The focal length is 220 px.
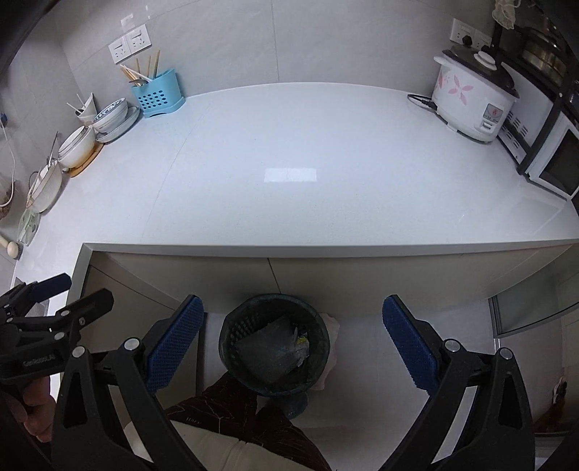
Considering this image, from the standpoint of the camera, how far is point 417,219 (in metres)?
0.310

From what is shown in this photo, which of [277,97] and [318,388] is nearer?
[277,97]

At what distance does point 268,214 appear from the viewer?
32.4 centimetres

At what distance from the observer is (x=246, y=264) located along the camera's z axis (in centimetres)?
41.2

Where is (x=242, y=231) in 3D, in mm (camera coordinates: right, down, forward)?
(-74, -7, 312)

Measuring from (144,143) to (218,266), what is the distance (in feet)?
1.336

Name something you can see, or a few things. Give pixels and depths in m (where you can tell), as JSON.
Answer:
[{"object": "blue utensil holder", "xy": [157, 94], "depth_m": 0.481}, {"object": "rice cooker", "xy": [470, 105]}, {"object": "white counter", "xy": [290, 163], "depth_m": 0.376}, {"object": "dark mesh waste bin", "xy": [275, 342]}, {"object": "microwave", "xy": [554, 159]}]

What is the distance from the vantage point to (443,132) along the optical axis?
1.437 feet

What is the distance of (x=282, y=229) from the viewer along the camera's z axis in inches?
12.23

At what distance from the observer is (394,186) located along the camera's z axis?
343mm

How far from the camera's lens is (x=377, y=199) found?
330 mm

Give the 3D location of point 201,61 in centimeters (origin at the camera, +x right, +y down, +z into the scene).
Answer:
(-28.3, -52.8, 47.5)

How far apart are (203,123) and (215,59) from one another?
9.47 inches

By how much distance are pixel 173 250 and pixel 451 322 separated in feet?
4.333

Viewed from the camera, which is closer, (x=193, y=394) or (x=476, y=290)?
(x=476, y=290)

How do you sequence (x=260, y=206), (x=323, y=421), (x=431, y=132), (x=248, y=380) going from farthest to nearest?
(x=323, y=421) → (x=248, y=380) → (x=431, y=132) → (x=260, y=206)

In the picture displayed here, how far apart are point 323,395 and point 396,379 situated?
0.366 meters

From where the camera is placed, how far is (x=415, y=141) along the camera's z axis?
1.344ft
